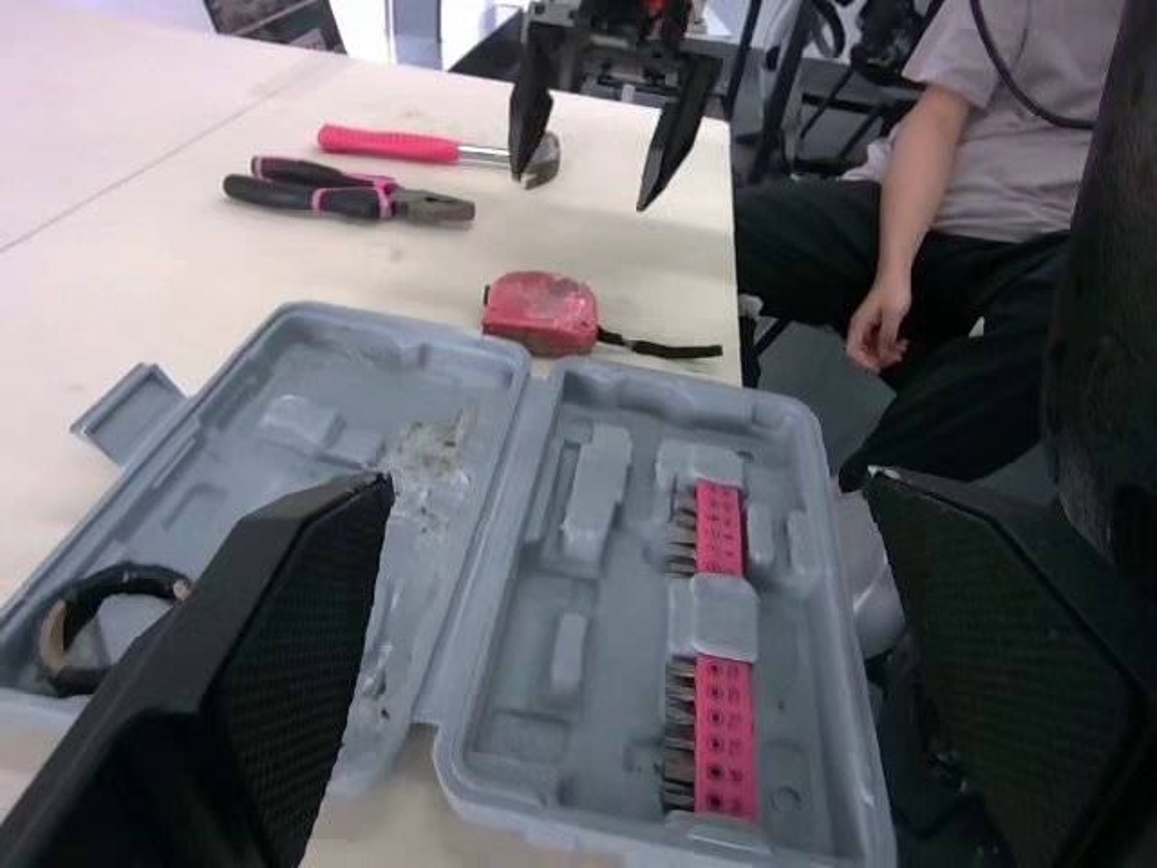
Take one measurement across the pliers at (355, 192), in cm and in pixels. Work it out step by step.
Actual size: about 15.1 cm
Endpoints: (225, 176), (475, 207)
Size in the image = sqrt((475 - 225)^2 + (207 - 176)^2) = 252 px
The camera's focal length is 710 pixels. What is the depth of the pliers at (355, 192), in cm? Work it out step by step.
Depth = focal length * actual size / size in the image = 710 * 15.1 / 252 = 42.5 cm
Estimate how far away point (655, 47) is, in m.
0.323
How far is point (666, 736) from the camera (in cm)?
20.2
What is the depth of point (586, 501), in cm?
25.6
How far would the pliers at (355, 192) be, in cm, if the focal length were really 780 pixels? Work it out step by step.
Depth = focal length * actual size / size in the image = 780 * 15.1 / 252 = 46.7 cm
